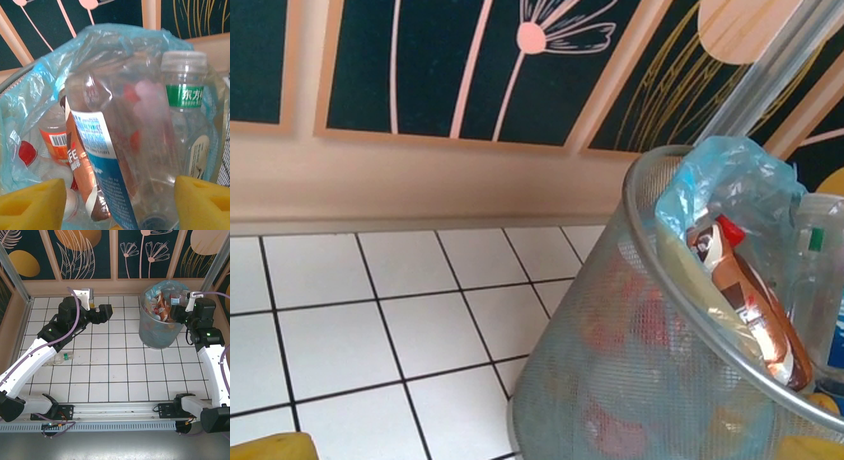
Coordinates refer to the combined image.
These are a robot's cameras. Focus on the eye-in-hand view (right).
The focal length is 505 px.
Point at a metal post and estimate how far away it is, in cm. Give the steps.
Position in the image: (795, 57)
Opposite edges: (770, 42), (802, 66)
Span in pixels = √((802 - 770)² + (66 - 42)²) = 40 px
Physical span ≈ 5.4 cm
Distance = focal length × physical span / span in pixels = 505 × 5.4 / 40 = 68.2 cm
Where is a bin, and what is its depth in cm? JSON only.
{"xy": [642, 402], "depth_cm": 33.9}
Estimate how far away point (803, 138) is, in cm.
70.7
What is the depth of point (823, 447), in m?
0.08
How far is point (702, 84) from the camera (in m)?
0.71
